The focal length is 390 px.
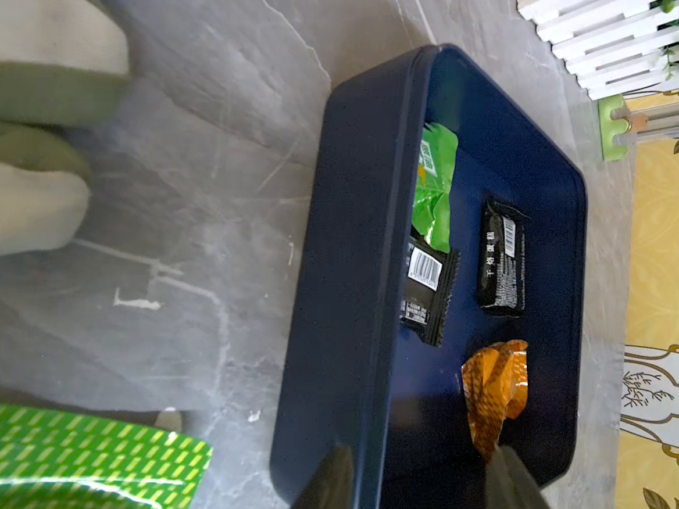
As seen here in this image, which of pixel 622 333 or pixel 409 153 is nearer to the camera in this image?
pixel 409 153

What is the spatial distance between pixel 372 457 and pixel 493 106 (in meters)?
0.16

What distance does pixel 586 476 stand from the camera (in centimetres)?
40.7

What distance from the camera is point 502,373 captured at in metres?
0.23

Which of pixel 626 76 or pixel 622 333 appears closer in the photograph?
pixel 626 76

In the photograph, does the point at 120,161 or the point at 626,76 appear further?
the point at 626,76

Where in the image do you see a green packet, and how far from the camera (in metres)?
(432,182), 0.195 metres

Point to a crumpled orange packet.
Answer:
(495, 387)

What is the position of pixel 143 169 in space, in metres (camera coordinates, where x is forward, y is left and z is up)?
(0.141, 0.062, 0.026)

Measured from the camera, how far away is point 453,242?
243mm

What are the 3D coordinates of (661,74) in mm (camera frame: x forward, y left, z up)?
(348, -335, 177)

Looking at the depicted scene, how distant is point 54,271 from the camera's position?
12.8 cm

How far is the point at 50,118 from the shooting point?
4.65 inches

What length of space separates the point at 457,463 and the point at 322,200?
0.17m

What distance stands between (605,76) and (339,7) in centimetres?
34.8

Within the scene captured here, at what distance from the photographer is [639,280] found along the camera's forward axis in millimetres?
563

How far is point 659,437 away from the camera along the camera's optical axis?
504 mm

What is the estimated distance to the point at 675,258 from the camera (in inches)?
20.84

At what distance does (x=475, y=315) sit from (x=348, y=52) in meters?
0.17
